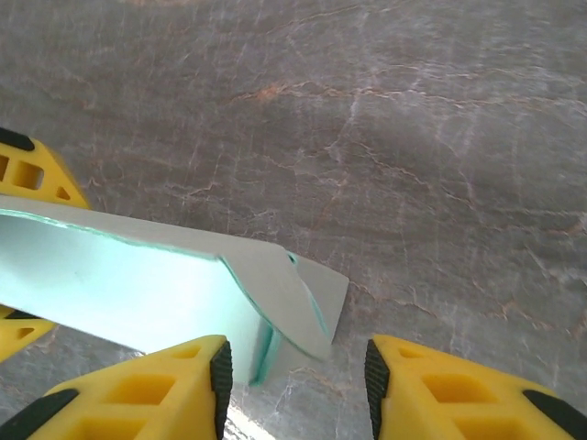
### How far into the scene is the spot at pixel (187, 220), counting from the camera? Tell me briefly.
I'd estimate 242mm.

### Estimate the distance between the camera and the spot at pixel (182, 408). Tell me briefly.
59mm.

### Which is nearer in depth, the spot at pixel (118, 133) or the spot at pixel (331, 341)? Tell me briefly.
That would be the spot at pixel (331, 341).

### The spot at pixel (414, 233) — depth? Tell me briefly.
Roughly 198mm from the viewpoint.

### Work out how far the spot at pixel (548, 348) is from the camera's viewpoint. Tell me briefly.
Roughly 169mm.

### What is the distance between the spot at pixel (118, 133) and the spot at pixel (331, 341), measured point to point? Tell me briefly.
I'd say 222mm.

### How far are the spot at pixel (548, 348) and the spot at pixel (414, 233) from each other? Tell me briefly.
approx 82mm

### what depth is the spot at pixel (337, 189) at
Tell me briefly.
I'd estimate 217mm.

